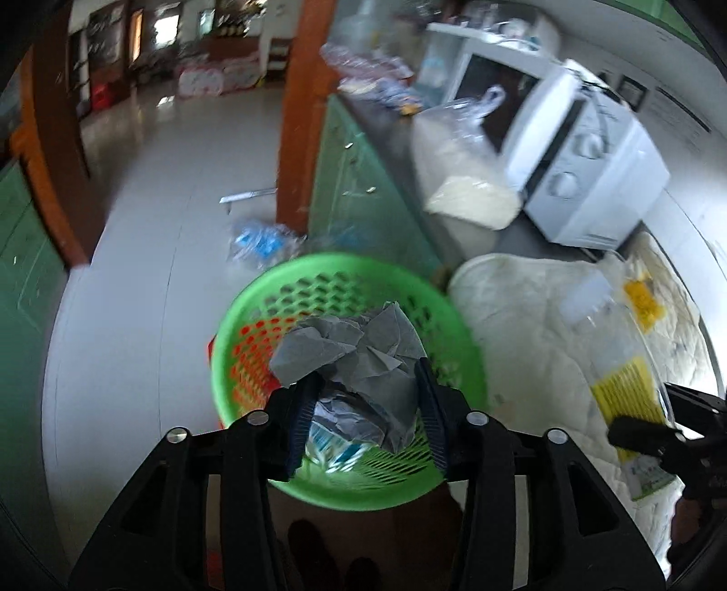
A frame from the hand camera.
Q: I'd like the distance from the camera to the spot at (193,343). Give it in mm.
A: Around 881 mm.
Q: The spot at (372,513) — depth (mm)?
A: Approximately 693 mm.
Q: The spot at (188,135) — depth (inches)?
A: I'd say 69.6 in.
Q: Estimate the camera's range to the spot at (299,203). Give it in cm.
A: It's 114.5 cm away.
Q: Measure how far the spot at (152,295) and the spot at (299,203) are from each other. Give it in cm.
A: My estimate is 75.9 cm.
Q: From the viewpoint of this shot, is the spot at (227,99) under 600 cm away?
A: Yes.
